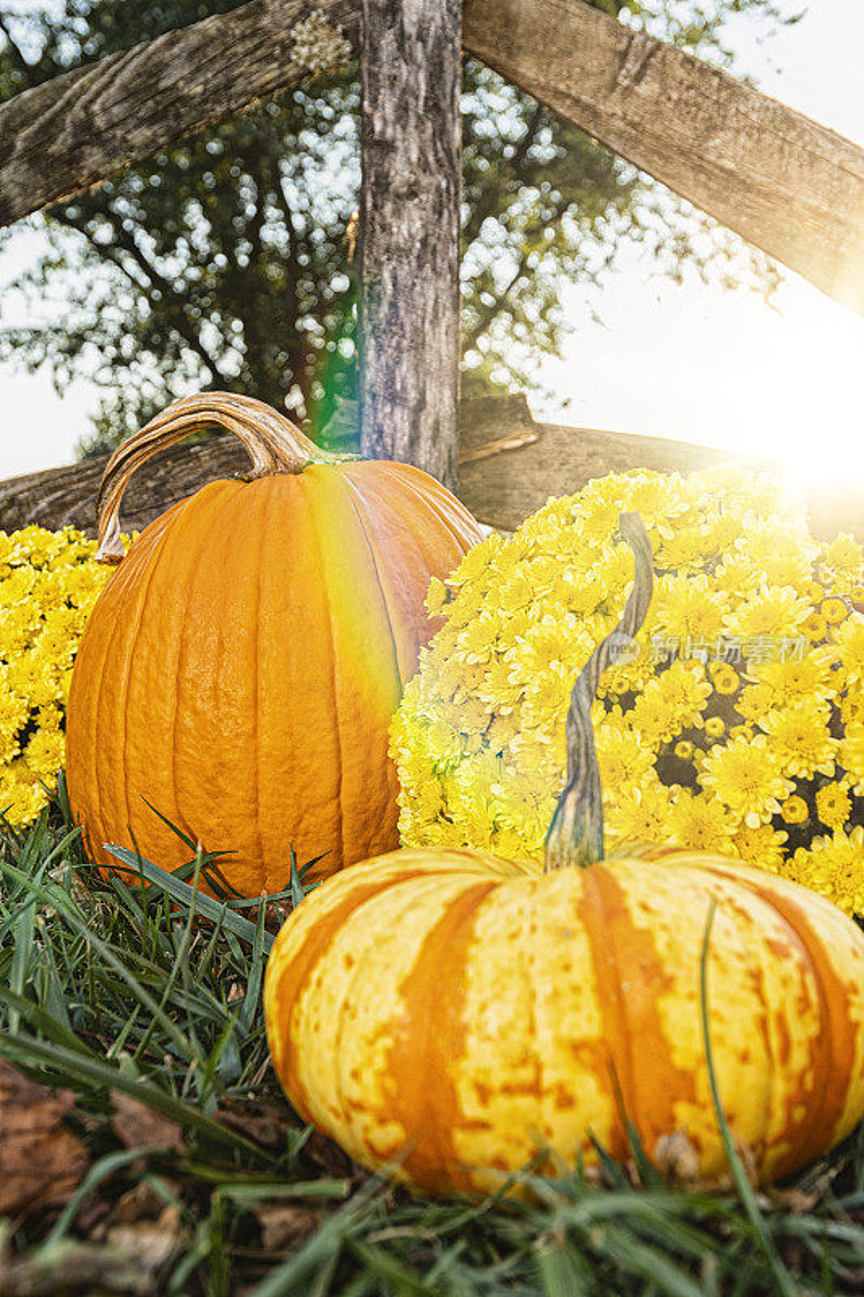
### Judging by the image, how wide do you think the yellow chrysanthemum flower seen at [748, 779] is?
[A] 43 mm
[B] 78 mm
[A]

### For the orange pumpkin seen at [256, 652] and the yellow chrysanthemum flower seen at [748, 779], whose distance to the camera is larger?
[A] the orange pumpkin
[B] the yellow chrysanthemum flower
[A]

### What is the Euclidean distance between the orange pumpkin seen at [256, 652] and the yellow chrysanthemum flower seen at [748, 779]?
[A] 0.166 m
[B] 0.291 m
[B]

